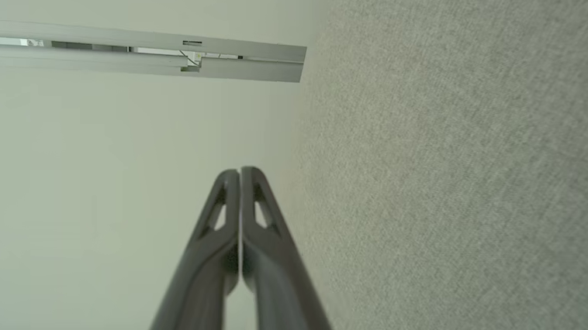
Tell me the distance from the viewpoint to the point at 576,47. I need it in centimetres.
It's roughly 14.7 cm from the lens.
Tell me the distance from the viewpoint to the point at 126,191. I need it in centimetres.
It's roughly 84.2 cm from the lens.
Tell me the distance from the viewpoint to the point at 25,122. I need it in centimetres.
It's roughly 68.6 cm from the lens.
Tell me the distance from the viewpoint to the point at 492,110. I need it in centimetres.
It's roughly 18.0 cm from the lens.
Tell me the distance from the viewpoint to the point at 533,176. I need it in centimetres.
It's roughly 16.3 cm from the lens.
